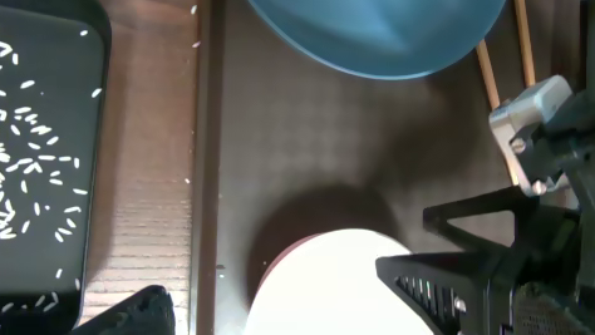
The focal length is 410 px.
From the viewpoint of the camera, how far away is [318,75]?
0.916ft

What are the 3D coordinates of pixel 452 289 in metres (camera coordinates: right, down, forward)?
(0.070, 0.055, 0.178)

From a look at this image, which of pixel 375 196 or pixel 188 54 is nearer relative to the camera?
pixel 188 54

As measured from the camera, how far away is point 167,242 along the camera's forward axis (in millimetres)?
261

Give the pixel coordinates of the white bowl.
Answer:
(332, 311)

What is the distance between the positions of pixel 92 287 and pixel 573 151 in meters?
0.258

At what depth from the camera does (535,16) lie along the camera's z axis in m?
0.318

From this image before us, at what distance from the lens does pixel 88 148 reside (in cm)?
24.8

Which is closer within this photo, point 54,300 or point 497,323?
point 497,323

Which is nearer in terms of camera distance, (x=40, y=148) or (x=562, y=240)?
(x=562, y=240)

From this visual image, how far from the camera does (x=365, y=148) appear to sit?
290 millimetres

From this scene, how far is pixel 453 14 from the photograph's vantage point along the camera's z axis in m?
0.272

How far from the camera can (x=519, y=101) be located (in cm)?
14.9

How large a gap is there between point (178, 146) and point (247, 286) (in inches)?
3.97

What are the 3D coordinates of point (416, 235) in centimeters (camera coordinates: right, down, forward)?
(9.0, 5.1, 30.2)

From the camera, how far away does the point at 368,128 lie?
29.0cm

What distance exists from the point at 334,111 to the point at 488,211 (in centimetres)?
12.1

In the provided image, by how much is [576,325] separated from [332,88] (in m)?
0.231
